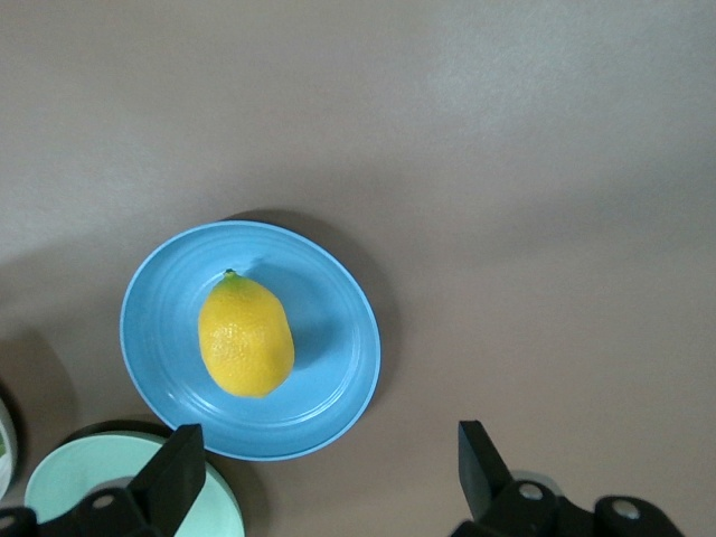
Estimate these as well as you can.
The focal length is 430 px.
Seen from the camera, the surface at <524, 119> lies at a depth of 287 mm.
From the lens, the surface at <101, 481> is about 390 mm away.
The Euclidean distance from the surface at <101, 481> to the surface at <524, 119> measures 464 mm.
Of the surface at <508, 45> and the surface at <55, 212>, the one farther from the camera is the surface at <55, 212>.
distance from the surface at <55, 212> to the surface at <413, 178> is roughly 273 mm
